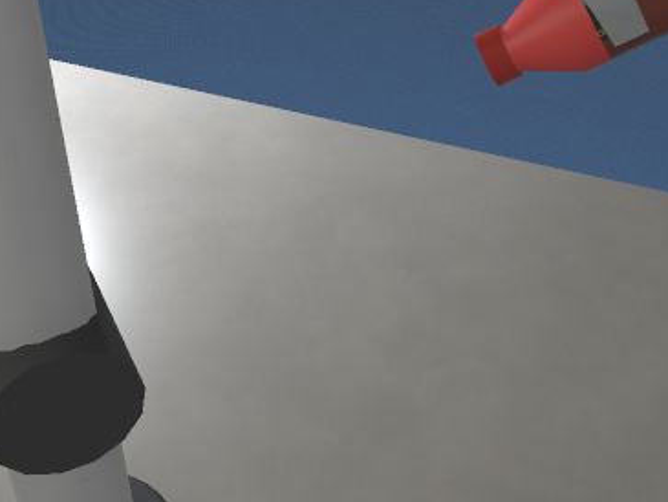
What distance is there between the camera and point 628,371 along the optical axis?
37.18 inches

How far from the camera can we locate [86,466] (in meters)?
0.728

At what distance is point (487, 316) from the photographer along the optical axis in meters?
0.984

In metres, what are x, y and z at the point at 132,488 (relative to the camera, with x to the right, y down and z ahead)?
(-0.119, 0.140, 0.839)

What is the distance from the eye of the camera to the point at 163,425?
91.9 cm

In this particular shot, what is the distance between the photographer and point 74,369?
2.170ft

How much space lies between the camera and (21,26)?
55.7 cm

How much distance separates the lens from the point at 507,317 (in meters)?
0.983

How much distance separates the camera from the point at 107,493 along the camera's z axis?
0.753 m

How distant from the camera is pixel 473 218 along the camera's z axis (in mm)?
1059
